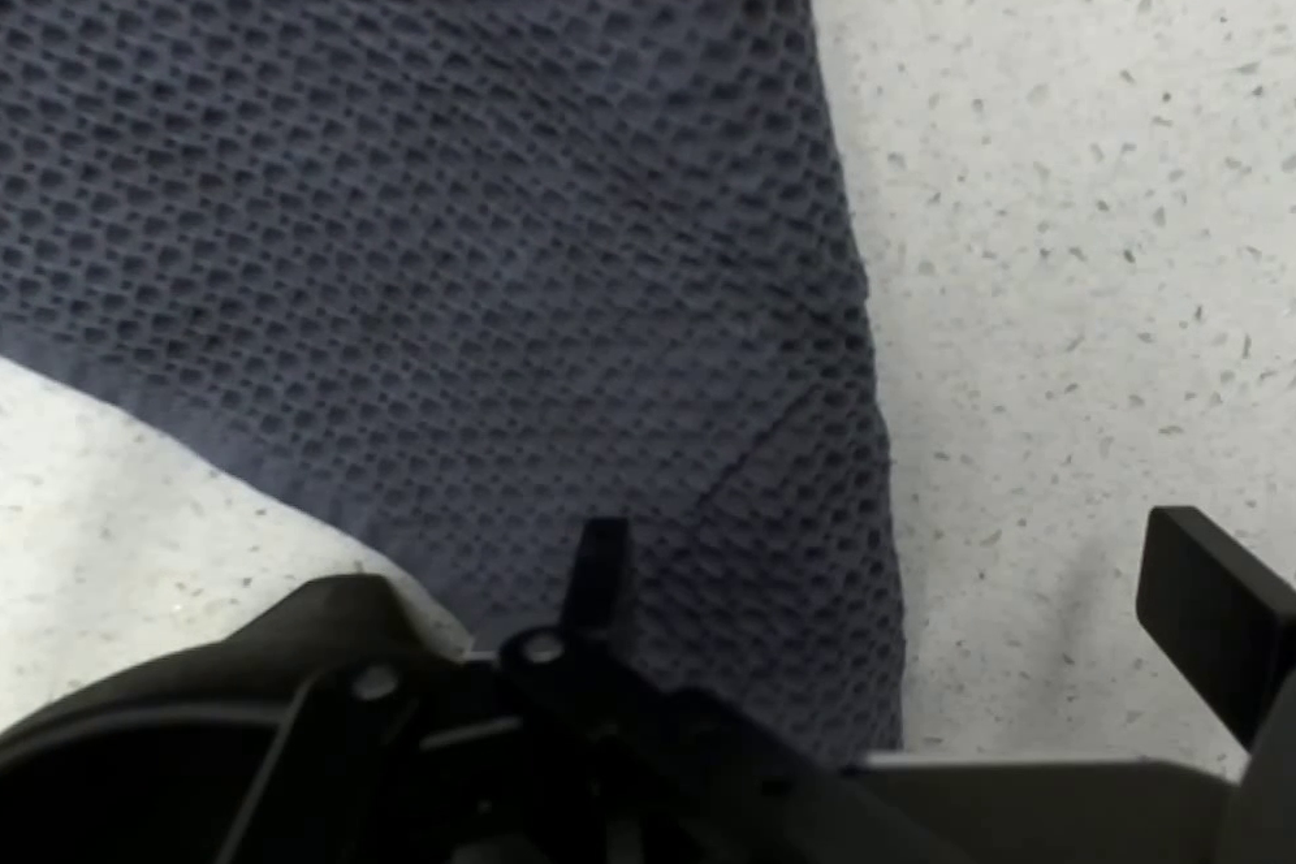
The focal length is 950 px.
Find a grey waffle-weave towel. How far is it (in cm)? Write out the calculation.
Position in the image: (414, 229)
Edges: (40, 371), (872, 371)
Span in the image = 872 - 40 = 832 px
Actual span ~ 14.9 cm
Depth = focal length * actual span / span in the image = 950 * 14.9 / 832 = 17.0 cm
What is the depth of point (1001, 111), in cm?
16.0
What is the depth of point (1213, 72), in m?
0.157
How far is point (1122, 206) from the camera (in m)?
0.166
